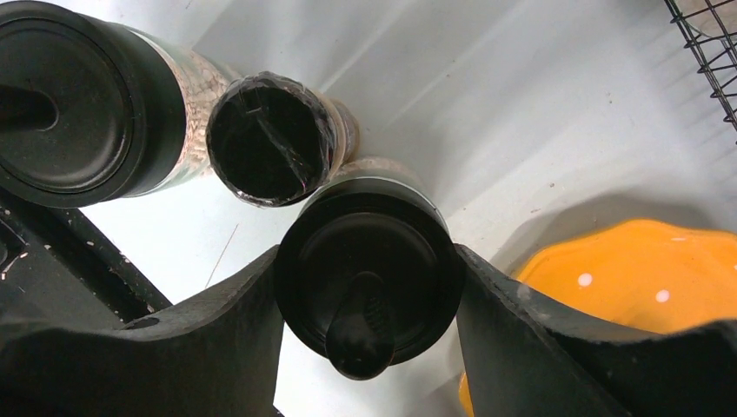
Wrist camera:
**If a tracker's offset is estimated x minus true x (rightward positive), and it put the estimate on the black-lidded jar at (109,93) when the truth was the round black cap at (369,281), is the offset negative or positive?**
negative

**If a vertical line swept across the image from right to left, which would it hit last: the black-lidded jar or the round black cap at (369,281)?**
the black-lidded jar

